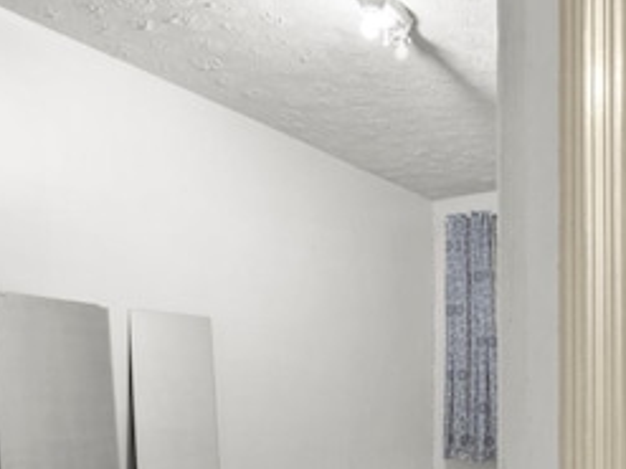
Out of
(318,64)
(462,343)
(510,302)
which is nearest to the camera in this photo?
(510,302)

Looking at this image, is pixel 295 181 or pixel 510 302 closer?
pixel 510 302

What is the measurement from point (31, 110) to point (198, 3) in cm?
86

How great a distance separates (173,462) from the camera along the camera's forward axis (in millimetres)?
3665

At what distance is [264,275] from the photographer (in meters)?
4.31

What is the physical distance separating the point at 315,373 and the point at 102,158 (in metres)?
1.69

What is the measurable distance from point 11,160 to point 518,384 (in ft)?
9.29

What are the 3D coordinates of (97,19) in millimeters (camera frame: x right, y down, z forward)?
(-787, -819, 3384)

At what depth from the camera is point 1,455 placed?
3065 millimetres

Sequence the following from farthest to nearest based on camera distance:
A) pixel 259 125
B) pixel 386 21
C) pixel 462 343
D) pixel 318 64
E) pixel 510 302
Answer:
pixel 462 343 > pixel 259 125 > pixel 318 64 > pixel 386 21 > pixel 510 302

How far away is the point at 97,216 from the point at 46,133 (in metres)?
0.38

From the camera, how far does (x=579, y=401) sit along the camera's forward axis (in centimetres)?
95

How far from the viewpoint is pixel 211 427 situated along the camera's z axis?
12.6ft

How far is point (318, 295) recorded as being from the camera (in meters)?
4.59

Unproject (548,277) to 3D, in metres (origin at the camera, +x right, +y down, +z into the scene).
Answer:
(0.33, 0.06, 0.99)

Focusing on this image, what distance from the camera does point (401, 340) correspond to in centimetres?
513

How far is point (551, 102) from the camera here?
103cm

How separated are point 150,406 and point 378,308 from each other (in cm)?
181

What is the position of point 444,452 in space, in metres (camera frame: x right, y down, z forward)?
(0.95, 1.61, 5.15)

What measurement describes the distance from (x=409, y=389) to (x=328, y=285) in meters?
1.07

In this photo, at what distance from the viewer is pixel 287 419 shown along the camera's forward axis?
4308 millimetres

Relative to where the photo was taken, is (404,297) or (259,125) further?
(404,297)

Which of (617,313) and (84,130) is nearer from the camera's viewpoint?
(617,313)
